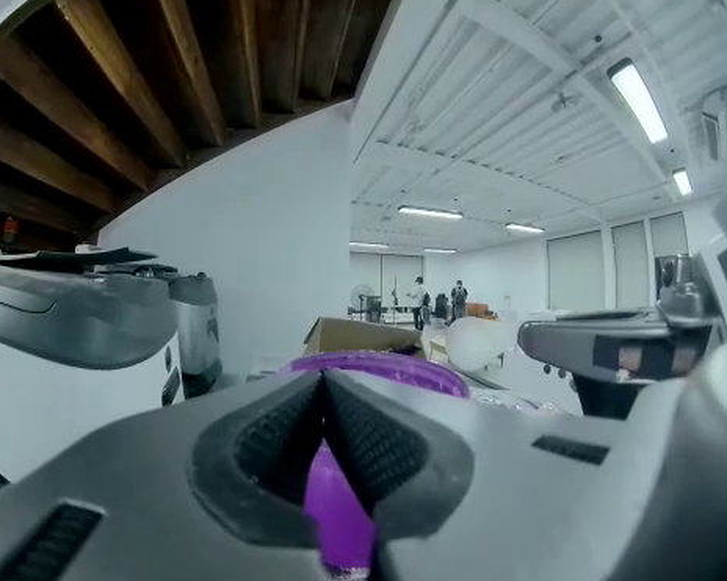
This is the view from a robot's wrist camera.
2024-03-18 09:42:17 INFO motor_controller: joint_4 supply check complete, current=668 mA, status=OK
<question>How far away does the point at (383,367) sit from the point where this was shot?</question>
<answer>It's 0.9 feet away.</answer>
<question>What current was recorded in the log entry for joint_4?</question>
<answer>668 mA</answer>
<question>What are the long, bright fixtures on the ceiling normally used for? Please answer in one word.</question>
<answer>Lighting</answer>
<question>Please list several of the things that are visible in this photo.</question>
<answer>Gripper, purple object, cardboard box, people, ceiling lights, wooden beams</answer>
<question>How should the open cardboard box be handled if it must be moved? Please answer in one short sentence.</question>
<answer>Support it from beneath with an even grip, and avoid crushing its sides.</answer>
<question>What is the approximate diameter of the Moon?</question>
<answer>About 3,474 kilometres</answer>
